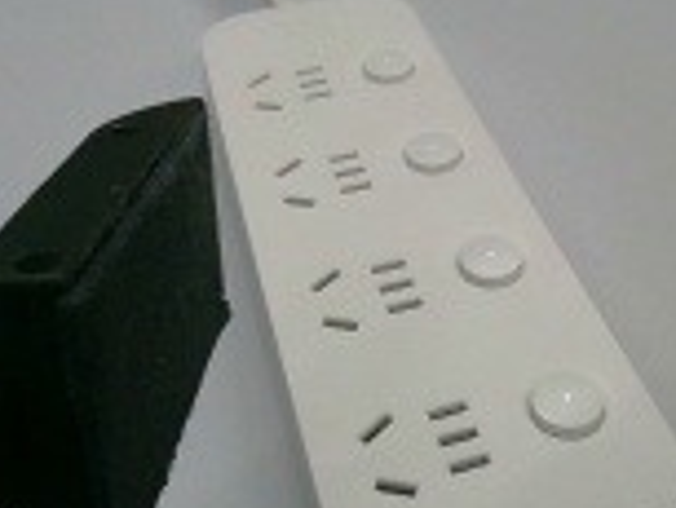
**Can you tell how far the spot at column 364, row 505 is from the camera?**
17.8cm

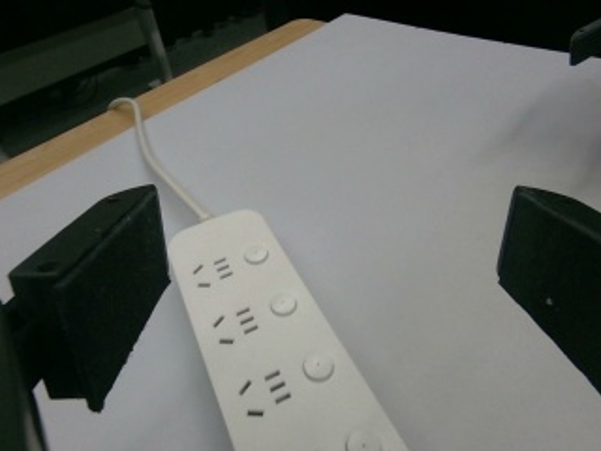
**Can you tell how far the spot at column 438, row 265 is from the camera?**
27.9cm

